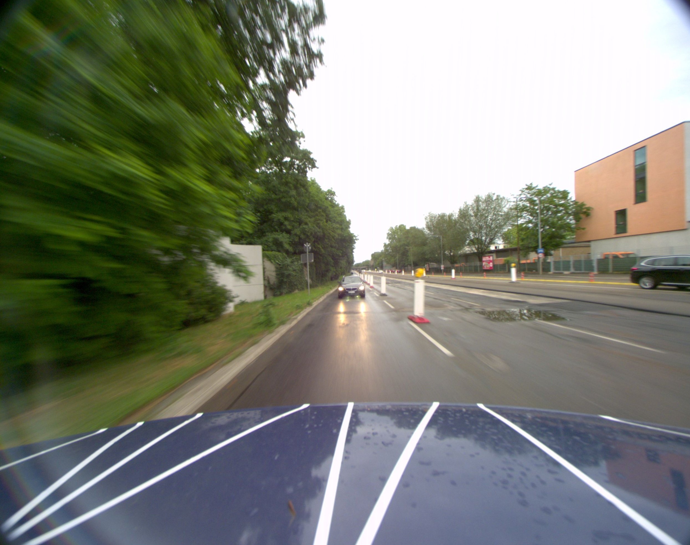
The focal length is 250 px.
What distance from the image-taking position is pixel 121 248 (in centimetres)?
344

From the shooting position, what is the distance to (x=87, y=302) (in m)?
4.65

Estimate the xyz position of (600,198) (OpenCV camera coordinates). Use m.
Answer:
(32.85, -9.45, 31.65)

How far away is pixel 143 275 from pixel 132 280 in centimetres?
101

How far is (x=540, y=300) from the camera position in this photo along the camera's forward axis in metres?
11.6

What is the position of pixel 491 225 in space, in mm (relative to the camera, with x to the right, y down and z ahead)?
(28730, -9147, 48703)

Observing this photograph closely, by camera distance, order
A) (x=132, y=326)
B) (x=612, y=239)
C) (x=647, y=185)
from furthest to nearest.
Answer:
(x=612, y=239) > (x=647, y=185) > (x=132, y=326)

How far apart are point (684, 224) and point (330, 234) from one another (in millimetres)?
34480

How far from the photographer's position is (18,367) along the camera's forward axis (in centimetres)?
375

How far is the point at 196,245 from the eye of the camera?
5.18m

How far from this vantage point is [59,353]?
430 centimetres

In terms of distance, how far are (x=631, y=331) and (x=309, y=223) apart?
22.9 meters

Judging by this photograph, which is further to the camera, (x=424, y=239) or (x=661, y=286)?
(x=424, y=239)

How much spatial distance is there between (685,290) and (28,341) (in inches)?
807

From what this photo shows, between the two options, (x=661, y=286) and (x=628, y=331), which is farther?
(x=661, y=286)

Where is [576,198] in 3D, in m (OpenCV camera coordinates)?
(33.05, -10.54, 35.21)

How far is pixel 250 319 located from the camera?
419 inches

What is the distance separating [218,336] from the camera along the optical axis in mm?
7696

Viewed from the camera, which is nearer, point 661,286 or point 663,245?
point 661,286

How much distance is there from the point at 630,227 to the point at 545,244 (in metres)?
7.87

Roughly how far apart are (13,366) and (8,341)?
0.67 metres

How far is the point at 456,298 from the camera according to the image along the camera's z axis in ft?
46.0

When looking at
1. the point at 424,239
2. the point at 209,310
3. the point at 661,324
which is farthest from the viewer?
the point at 424,239
